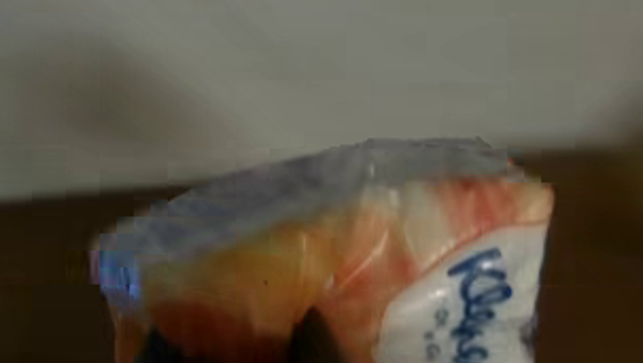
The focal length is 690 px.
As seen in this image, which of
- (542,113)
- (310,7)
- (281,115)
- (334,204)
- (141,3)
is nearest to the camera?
(334,204)

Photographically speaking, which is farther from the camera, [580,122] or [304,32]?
[580,122]

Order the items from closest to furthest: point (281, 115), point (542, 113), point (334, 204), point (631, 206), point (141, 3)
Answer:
point (334, 204)
point (141, 3)
point (281, 115)
point (542, 113)
point (631, 206)

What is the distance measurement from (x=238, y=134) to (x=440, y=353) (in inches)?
12.59

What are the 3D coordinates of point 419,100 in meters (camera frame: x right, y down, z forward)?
(0.064, -0.055, 0.473)

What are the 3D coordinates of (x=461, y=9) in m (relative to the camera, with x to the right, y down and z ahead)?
(0.079, -0.099, 0.401)

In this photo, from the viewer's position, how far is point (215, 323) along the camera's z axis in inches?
3.25

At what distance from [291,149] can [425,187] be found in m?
0.358

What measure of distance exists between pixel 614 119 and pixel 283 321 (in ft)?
2.013

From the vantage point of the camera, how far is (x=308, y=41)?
37.0 centimetres

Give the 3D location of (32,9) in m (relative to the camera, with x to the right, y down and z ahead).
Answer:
(-0.123, -0.073, 0.275)

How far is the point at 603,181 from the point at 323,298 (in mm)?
599

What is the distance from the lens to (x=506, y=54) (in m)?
0.465

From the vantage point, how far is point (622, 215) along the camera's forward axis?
24.57 inches

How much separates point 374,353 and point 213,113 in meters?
0.298

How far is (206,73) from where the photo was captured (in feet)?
1.175

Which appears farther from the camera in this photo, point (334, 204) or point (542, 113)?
point (542, 113)

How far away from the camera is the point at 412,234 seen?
105 mm

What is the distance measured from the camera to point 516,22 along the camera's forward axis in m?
0.437

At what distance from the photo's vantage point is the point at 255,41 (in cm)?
35.2

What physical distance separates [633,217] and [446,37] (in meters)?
0.304

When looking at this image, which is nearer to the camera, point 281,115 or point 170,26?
point 170,26

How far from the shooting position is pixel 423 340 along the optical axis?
0.111 meters
